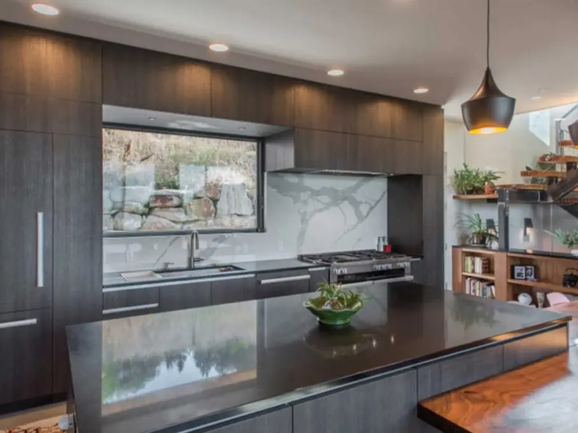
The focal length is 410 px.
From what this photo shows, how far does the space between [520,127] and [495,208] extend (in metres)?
1.56

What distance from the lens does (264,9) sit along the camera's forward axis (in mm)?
2577

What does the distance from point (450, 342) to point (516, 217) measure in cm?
604

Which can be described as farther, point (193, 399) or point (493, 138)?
point (493, 138)

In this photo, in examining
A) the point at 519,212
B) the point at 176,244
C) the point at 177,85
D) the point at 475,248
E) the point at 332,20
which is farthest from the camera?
the point at 519,212

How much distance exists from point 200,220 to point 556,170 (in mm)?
6024

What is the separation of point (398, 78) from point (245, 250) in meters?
2.29

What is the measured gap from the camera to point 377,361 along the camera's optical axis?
147 centimetres

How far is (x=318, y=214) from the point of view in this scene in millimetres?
4816

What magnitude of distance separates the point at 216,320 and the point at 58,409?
175 cm

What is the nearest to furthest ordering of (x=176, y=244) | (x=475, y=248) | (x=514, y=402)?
(x=514, y=402), (x=176, y=244), (x=475, y=248)

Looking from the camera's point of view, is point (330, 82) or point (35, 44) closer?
point (35, 44)

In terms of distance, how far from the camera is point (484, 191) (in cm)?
583

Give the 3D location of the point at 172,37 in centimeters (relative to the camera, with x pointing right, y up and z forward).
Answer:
(-85, 130, 300)

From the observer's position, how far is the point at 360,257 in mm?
4637

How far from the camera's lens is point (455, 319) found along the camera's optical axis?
2018 millimetres

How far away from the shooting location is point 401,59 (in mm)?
3469

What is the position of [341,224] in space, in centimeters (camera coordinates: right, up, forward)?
(64, -10, 503)

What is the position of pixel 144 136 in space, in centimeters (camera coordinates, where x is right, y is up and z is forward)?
(-132, 73, 374)

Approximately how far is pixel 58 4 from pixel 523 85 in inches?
163

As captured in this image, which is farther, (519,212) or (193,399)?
(519,212)

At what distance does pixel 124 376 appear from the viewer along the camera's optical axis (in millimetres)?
1330

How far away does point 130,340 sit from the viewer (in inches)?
66.8
